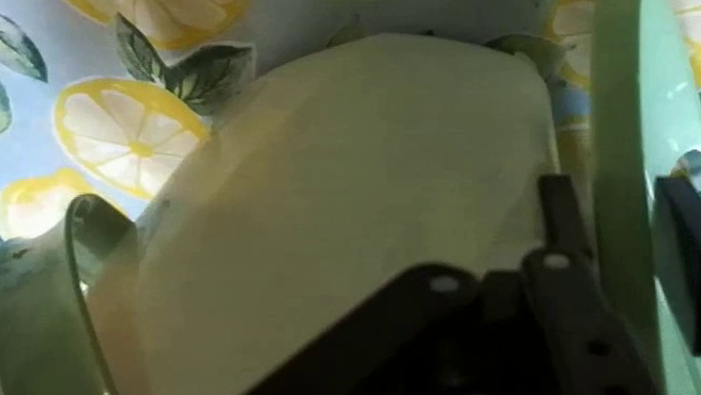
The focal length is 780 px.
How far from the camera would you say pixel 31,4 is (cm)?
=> 33.6
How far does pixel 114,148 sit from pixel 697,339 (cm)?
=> 31.1
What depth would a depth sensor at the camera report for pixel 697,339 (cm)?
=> 13.6
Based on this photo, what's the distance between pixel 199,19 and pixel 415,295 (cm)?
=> 23.6
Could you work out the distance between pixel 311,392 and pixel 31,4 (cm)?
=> 28.5
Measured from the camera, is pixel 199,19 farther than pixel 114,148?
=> no
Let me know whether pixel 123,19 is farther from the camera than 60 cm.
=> no
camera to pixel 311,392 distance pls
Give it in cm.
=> 10.0
